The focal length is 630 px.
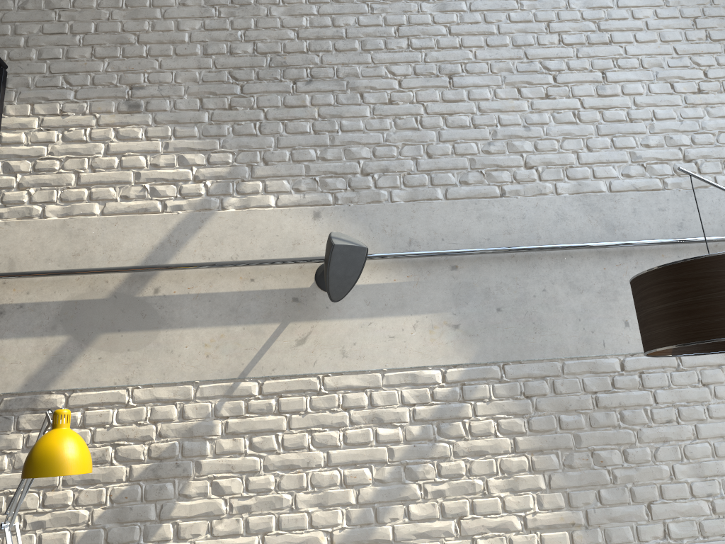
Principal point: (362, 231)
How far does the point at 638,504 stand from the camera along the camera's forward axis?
265 cm

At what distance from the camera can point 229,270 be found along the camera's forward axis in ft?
9.41

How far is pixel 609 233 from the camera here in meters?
3.02

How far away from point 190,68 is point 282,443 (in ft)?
6.18

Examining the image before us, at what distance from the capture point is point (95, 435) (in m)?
2.62

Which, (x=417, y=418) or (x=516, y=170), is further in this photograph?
(x=516, y=170)

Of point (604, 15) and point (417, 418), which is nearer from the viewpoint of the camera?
point (417, 418)

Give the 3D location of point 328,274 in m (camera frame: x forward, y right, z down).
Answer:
(2.61, -0.14, 0.18)

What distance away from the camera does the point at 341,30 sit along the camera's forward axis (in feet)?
10.8

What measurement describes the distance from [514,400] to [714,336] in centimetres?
101

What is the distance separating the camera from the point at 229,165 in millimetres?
3033

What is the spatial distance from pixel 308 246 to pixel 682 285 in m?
1.57

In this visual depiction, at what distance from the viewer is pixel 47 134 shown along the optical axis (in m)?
3.03

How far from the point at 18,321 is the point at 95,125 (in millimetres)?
989

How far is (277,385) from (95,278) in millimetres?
957

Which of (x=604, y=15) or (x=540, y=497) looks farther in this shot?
(x=604, y=15)

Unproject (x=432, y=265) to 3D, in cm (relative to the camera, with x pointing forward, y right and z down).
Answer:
(293, 33, 16)

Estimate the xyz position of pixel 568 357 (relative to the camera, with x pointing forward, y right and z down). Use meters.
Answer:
(2.83, 0.93, 0.57)

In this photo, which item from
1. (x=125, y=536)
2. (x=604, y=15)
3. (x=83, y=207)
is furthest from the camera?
(x=604, y=15)

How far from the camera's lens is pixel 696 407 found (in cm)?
279

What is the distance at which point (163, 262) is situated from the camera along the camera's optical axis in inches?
113

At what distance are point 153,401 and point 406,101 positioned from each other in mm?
1852

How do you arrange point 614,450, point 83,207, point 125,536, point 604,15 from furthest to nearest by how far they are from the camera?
point 604,15
point 83,207
point 614,450
point 125,536
